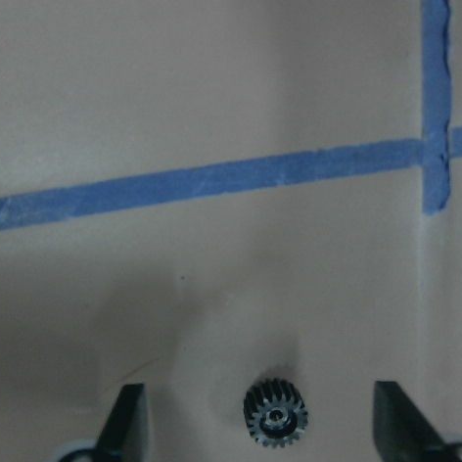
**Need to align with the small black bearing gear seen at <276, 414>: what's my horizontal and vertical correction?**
Translate 0.7 centimetres to the right and 0.7 centimetres down.

